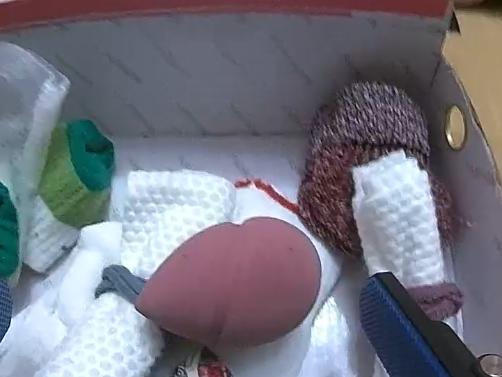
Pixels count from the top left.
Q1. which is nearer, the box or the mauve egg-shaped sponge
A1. The mauve egg-shaped sponge

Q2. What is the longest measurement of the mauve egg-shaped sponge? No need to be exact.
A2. 2in

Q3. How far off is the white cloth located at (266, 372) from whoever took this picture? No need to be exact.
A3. 5in

